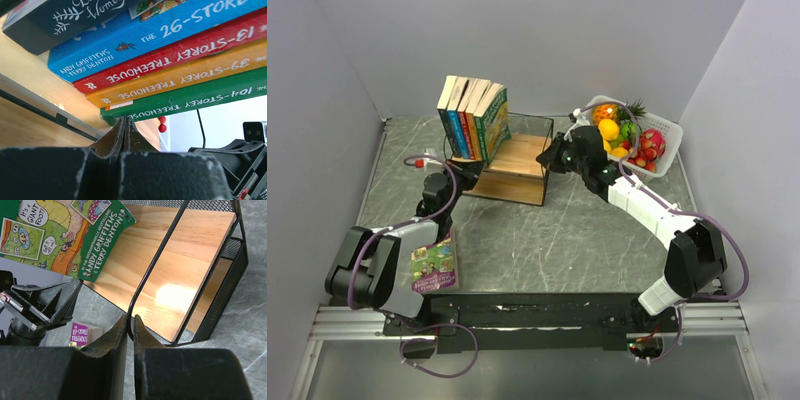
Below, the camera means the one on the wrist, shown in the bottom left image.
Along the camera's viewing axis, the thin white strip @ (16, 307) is 26.3 centimeters out.
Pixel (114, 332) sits 9.9 centimeters from the camera.
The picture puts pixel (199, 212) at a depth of 18.6 centimeters.
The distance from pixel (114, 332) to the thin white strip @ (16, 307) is 24.5 centimeters.
